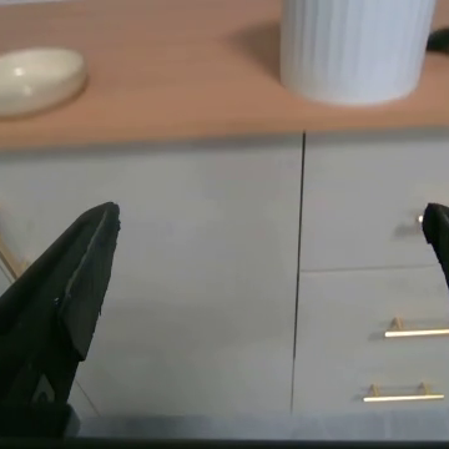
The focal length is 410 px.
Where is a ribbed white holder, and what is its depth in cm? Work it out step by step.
Location: (356, 48)
Opposite edges: (280, 53), (424, 53)
Apparent size = 424 - 280 = 144 px
Physical size ≈ 13.2 cm
Distance = focal length * physical size / apparent size = 410 * 13.2 / 144 = 37.6 cm
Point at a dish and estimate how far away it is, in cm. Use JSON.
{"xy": [19, 80], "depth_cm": 44.9}
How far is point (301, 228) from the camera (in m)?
0.476
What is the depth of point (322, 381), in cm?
72.7
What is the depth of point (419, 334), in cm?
59.5
